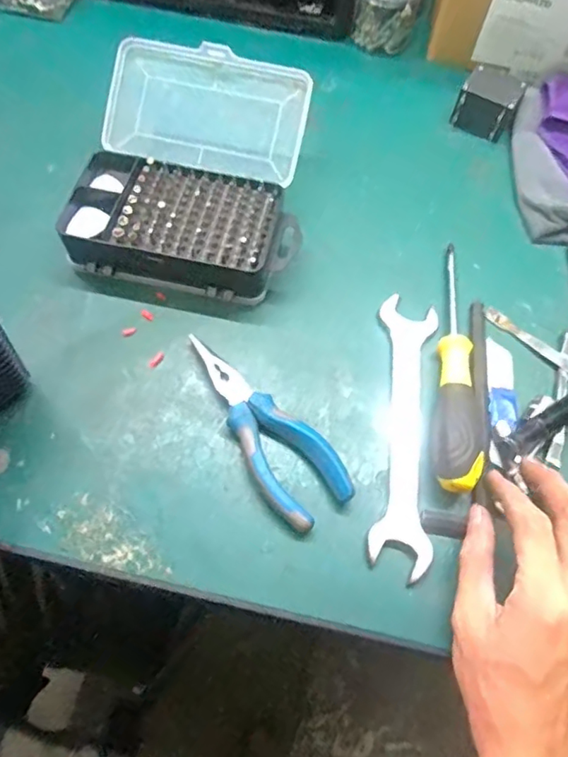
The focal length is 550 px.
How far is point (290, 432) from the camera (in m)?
0.365
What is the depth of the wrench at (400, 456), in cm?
38.4
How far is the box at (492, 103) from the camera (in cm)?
52.5
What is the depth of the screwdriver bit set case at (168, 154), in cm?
44.3
